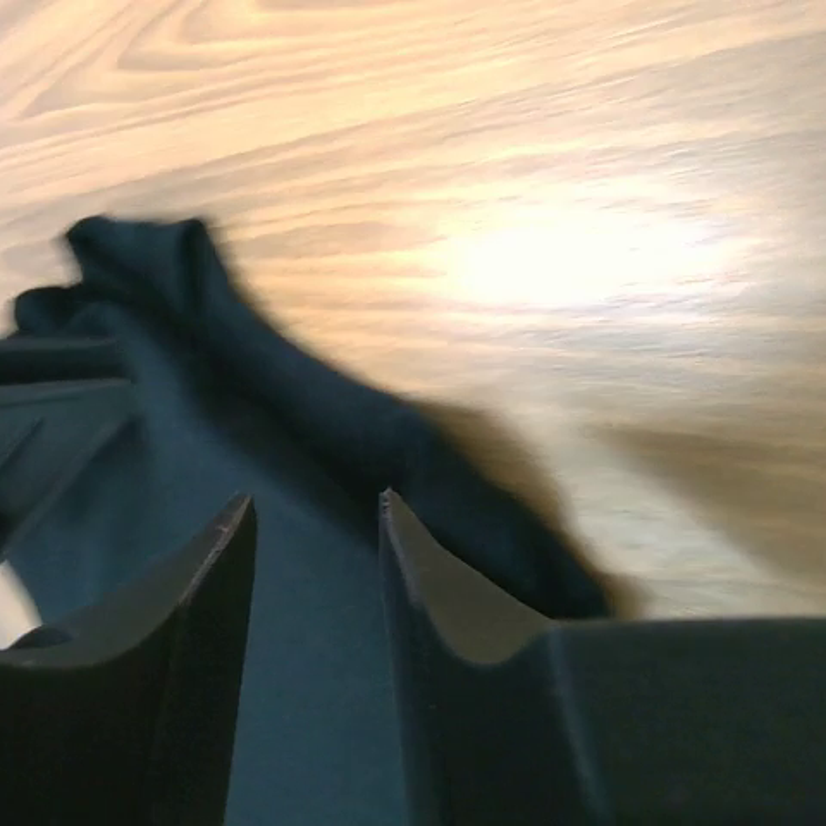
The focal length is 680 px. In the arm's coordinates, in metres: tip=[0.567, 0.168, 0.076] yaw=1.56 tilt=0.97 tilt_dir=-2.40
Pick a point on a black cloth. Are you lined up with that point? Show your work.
Black cloth: at (246, 413)
Going straight down, the gripper lands at: (452, 457)
Gap right in the picture ≈ -0.079 m
Gap up in the picture ≈ 0.002 m
Picture right, in the arm's axes = (cos(yaw), sin(yaw)) = (cos(1.56), sin(1.56)) = (0.011, 1.000)
Picture up, in the arm's axes = (-sin(yaw), cos(yaw)) = (-1.000, 0.011)
Move = gap right × picture right + gap up × picture up = -0.079 × (0.011, 1.000) + 0.002 × (-1.000, 0.011) = (-0.003, -0.079) m
Goal = tip + move = (0.567, 0.168) + (-0.003, -0.079) = (0.564, 0.089) m
Length of the move = √((-0.003)² + (-0.079)²) = 0.079 m
Lined up (within 0.02 m)? 0.079 ≥ 0.02, so no
